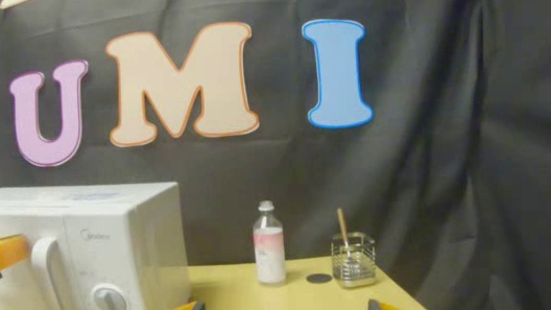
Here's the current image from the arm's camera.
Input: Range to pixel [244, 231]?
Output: ~0.79 metres
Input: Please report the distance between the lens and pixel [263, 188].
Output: ~0.79 metres
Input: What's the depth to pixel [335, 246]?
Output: ~0.67 metres
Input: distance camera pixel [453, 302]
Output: ~0.82 metres
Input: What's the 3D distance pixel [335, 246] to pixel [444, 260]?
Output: ~0.41 metres
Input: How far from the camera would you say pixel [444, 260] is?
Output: ~0.83 metres
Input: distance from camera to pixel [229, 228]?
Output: ~0.79 metres
